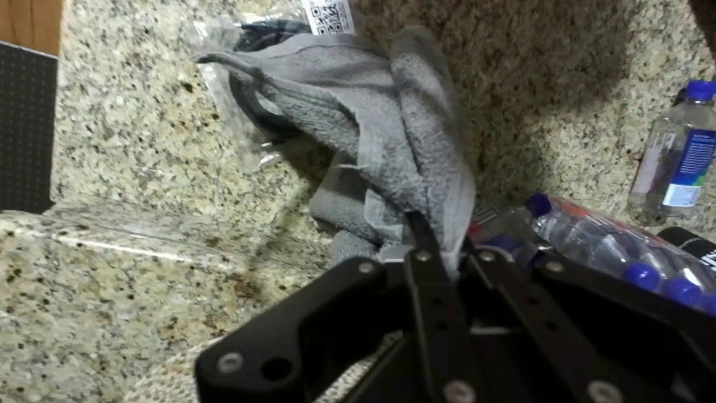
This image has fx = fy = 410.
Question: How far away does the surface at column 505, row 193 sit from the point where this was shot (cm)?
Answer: 58.1 centimeters

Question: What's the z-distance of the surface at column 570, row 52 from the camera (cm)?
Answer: 52.1 centimeters

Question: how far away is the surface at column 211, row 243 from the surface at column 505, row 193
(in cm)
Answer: 39.7 centimeters

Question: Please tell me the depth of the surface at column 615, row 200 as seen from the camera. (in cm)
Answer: 61.5 centimeters

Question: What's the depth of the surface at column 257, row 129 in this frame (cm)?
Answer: 48.6 centimeters

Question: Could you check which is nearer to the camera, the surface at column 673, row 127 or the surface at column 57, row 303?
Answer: The surface at column 57, row 303

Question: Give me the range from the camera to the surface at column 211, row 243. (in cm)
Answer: 47.4 centimeters

